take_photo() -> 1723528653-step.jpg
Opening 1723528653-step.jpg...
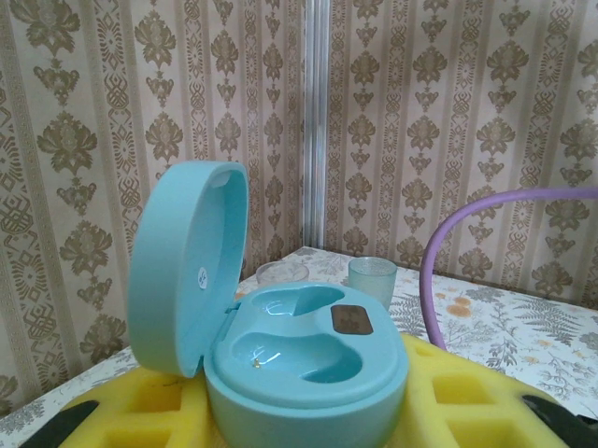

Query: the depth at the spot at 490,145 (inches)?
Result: Roughly 28.3 inches.
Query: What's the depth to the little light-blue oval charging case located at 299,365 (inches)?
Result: Roughly 2.8 inches from the viewpoint.
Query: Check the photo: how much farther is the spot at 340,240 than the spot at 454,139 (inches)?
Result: Just about 7.9 inches.
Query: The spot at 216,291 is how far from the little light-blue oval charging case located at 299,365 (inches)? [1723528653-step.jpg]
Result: ~1.1 inches
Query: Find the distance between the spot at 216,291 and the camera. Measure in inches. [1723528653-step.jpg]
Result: Looks like 3.5 inches.
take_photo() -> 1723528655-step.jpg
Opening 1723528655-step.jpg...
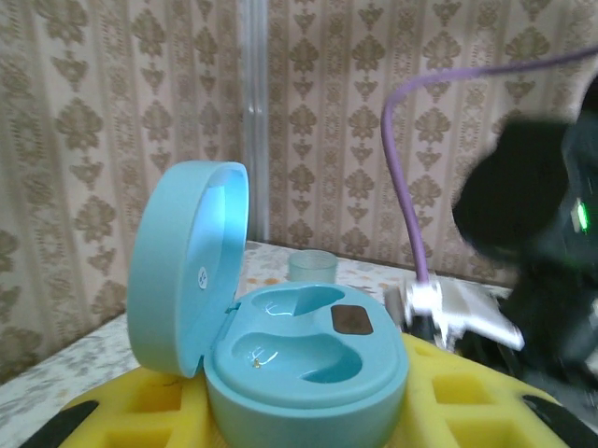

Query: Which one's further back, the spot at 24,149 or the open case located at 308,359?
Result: The spot at 24,149 is further away.
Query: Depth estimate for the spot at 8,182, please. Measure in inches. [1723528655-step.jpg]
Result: 16.7 inches, roughly.
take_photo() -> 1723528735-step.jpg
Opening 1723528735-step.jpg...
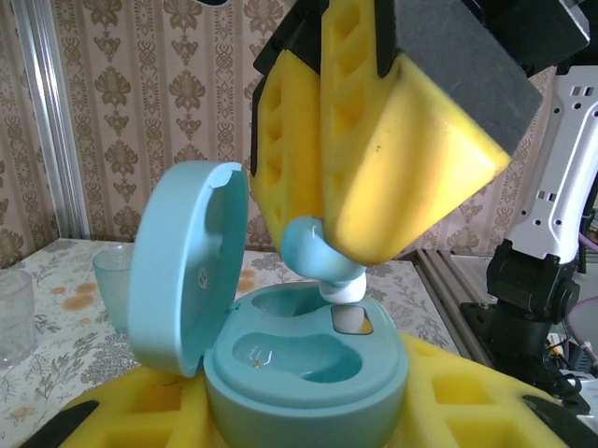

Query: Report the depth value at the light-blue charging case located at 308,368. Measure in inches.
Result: About 2.8 inches from the camera.
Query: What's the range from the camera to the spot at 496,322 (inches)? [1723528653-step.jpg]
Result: Estimated at 23.7 inches.
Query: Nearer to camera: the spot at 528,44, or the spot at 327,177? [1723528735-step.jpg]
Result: I'd say the spot at 327,177.
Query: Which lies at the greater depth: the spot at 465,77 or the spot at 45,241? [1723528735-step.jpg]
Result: That would be the spot at 45,241.
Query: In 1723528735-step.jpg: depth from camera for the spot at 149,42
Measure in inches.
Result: Maybe 25.5 inches.
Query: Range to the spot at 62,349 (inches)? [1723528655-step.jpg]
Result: Roughly 20.1 inches from the viewpoint.
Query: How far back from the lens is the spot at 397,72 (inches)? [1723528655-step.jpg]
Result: It's 28.5 inches away.
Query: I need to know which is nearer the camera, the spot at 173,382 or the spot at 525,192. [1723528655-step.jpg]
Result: Closer: the spot at 173,382
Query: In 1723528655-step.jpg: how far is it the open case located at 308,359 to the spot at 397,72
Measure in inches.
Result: My estimate is 29.7 inches.
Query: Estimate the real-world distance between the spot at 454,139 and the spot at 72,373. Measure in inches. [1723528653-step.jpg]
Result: ~30.5 inches
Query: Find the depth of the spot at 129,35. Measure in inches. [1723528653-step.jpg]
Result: The spot at 129,35 sits about 18.9 inches away.
